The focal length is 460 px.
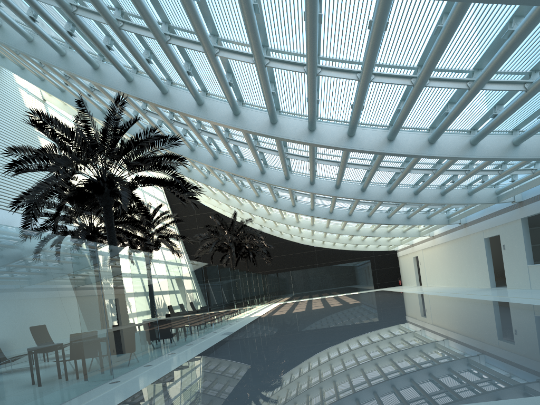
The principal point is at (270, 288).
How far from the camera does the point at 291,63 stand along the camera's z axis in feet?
27.3

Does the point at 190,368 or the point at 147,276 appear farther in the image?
the point at 147,276

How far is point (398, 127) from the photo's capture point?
10105 millimetres

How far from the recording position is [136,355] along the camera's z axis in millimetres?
10023

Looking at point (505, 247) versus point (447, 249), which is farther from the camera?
point (447, 249)

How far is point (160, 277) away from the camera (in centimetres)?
1231

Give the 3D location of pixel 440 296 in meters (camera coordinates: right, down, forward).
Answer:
(7.54, 0.38, 20.38)

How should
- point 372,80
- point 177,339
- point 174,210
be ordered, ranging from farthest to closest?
point 174,210, point 177,339, point 372,80

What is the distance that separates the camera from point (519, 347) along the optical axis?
6.76 metres

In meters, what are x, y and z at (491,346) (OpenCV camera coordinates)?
(3.44, 0.90, 7.14)

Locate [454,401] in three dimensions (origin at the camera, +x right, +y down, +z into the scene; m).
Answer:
(1.81, 1.12, 4.53)

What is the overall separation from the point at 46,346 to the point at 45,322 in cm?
34

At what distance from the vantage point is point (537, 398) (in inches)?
167

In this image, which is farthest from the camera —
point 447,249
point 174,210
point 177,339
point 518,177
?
point 174,210

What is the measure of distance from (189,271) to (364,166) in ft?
21.5

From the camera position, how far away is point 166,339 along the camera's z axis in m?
12.1

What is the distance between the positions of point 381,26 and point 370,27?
0.44 meters

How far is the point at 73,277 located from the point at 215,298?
11015 millimetres

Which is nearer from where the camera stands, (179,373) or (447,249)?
(179,373)

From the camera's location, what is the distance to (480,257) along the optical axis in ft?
70.1

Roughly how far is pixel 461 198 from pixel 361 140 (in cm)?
741

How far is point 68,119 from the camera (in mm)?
26916

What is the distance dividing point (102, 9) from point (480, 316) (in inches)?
404
